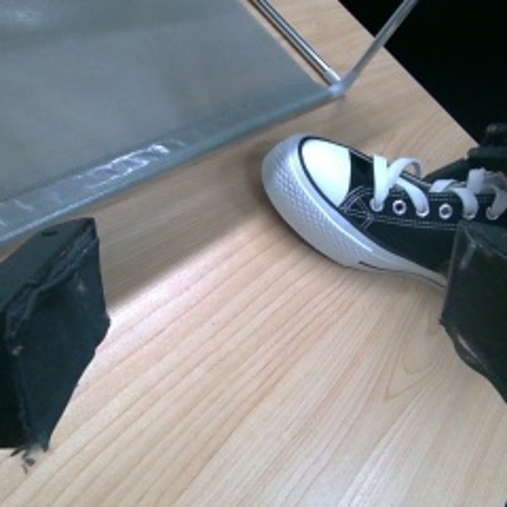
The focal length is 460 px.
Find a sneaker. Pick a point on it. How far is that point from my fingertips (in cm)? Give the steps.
Where the fingertips would meet: pixel (267, 233), depth ≈ 10.8 cm
Sneaker: pixel (372, 216), depth ≈ 30.1 cm
Forward = object depth − fingertip depth = 30.1 − 10.8 = 19.3 cm
Right of the fingertips ≈ 7.7 cm
Down from the fingertips ≈ -2.0 cm
Total distance = √(forward² + right² + down²) = √(19.3² + 7.7² + (-2.0)²) = 20.9 cm
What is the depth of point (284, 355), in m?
0.272
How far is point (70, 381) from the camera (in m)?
0.089
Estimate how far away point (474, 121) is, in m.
0.618
